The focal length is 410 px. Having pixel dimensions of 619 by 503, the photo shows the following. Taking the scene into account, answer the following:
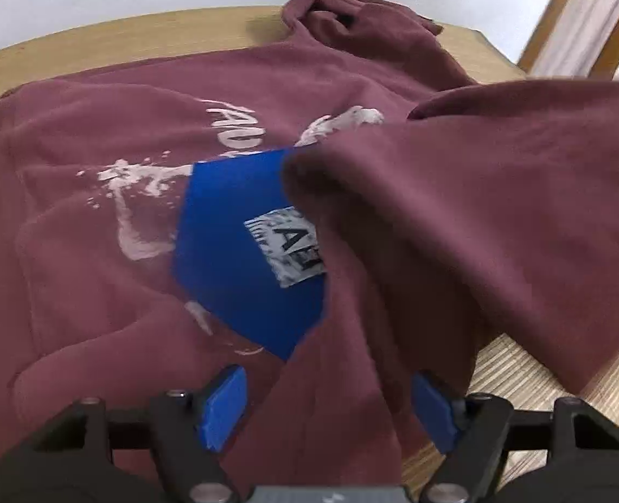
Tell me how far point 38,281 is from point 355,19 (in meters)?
0.531

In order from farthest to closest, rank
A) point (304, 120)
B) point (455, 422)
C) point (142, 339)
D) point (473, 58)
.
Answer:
point (473, 58) > point (304, 120) > point (142, 339) > point (455, 422)

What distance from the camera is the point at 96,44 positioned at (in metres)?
0.465

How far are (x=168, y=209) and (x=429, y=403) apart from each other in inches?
9.47

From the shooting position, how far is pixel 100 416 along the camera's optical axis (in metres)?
0.080

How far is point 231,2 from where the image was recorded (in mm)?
566

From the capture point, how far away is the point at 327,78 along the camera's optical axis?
45.5cm

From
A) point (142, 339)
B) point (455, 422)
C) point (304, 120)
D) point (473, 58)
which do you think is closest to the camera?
point (455, 422)

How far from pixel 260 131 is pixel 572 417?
0.344 meters

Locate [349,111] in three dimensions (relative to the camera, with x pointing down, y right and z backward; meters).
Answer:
(-0.141, 0.038, -0.388)

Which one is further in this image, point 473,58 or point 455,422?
point 473,58

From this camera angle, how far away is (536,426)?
0.252 ft

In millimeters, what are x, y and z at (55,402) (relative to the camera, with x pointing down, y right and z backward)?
(82, -144, -181)

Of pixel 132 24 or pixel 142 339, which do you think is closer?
pixel 142 339

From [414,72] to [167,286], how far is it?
433mm

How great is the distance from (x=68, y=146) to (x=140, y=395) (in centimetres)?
24.7

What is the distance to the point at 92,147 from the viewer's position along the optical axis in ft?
1.054

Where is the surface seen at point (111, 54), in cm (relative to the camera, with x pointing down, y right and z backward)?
(-26.8, -27.4, -45.4)

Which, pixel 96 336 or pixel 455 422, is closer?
pixel 455 422

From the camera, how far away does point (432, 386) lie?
0.368ft

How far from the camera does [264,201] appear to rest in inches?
12.12

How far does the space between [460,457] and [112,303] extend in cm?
23.8

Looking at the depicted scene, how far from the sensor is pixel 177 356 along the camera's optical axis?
0.733 feet
